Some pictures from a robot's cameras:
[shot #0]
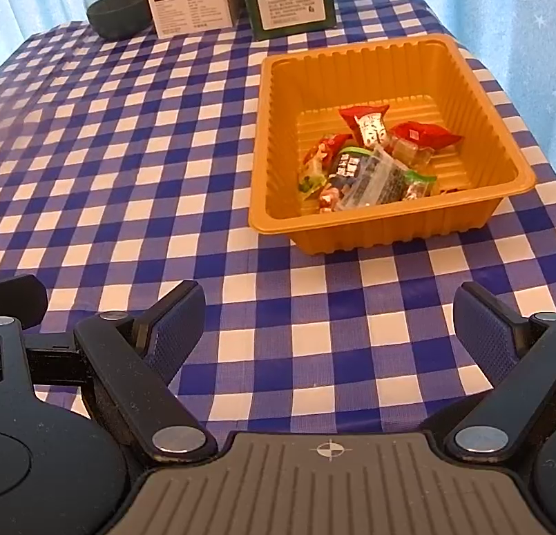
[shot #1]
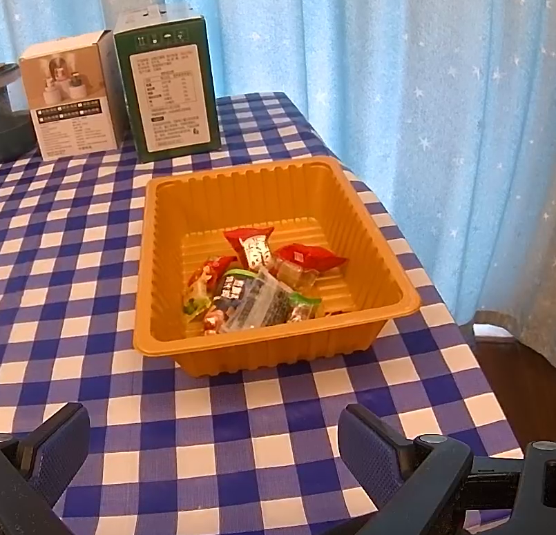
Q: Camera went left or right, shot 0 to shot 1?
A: right
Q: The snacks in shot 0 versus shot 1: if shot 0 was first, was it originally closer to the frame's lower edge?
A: no
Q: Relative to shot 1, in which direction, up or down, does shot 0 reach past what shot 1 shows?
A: down
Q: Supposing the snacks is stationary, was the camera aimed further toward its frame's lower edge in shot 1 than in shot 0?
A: no
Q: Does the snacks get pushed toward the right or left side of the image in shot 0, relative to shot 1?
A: right
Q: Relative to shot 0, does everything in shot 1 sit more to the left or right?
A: left
